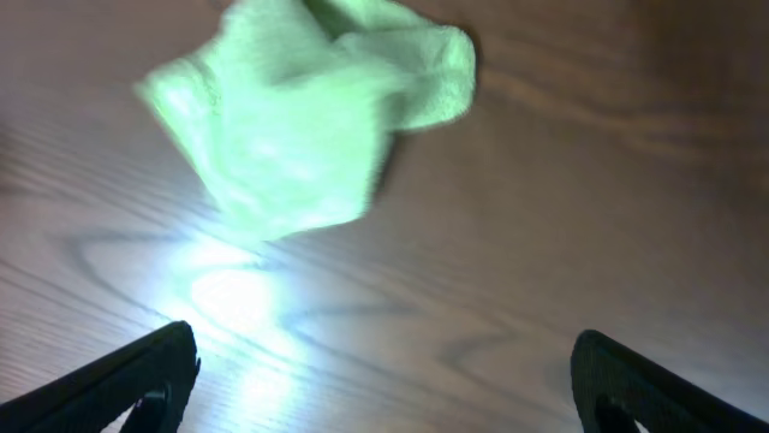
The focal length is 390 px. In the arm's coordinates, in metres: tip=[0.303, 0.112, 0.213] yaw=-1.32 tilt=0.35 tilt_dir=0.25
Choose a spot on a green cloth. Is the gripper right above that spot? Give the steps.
Green cloth: at (319, 73)
Where the gripper would land: (381, 235)
Error right in the image ≈ -0.045 m
Error up in the image ≈ 0.118 m
Image right, in the arm's axes = (cos(yaw), sin(yaw)) = (cos(-1.32), sin(-1.32)) = (0.248, -0.969)
Image up, in the arm's axes = (-sin(yaw), cos(yaw)) = (0.969, 0.248)
Move = error right × image right + error up × image up = -0.045 × (0.248, -0.969) + 0.118 × (0.969, 0.248) = (0.103, 0.073) m
Goal = tip + move = (0.303, 0.112) + (0.103, 0.073) = (0.406, 0.185) m
Distance to move = √(0.103² + 0.073²) = 0.126 m
Lined up (within 0.02 m)? 0.126 ≥ 0.02, so no
